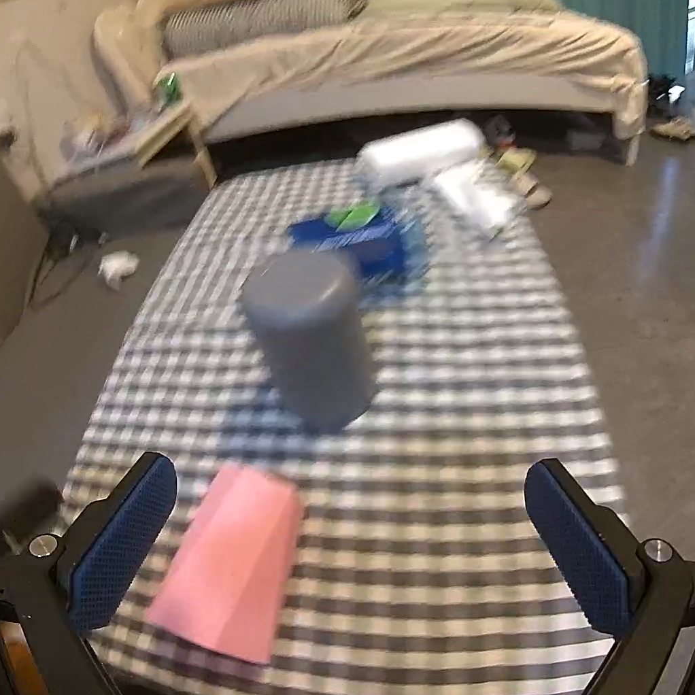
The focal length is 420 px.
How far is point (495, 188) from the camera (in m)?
0.422
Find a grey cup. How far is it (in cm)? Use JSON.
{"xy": [313, 343], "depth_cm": 21.7}
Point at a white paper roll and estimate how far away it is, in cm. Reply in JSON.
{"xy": [421, 152], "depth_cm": 44.9}
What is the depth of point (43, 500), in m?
0.133
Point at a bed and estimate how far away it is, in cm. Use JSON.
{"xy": [387, 57], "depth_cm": 127.0}
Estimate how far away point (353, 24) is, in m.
1.319
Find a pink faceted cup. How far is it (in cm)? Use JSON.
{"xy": [229, 564], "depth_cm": 16.9}
